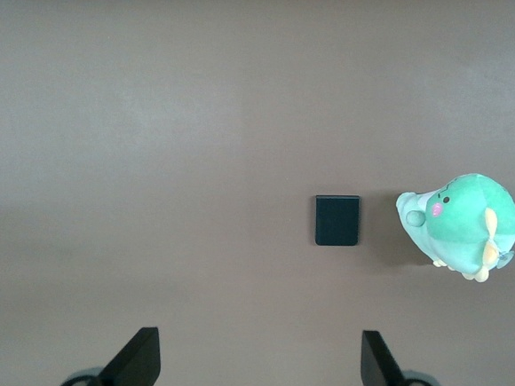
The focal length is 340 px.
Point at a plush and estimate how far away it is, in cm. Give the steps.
Position in the image: (463, 221)
Edges: (449, 183), (479, 281)
Span in the image = √((479 - 449)² + (281 - 183)²) = 102 px
Actual span ≈ 12.6 cm
Distance from the camera = focal length · actual span / span in the image = 340 · 12.6 / 102 = 42.0 cm
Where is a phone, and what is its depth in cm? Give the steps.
Position in the image: (337, 221)
Edges: (337, 195), (337, 246)
Span in the image = 246 - 195 = 51 px
Actual span ≈ 8.5 cm
Distance from the camera = focal length · actual span / span in the image = 340 · 8.5 / 51 = 56.7 cm
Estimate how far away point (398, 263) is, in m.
0.589
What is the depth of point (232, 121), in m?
0.566
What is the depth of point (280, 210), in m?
0.586
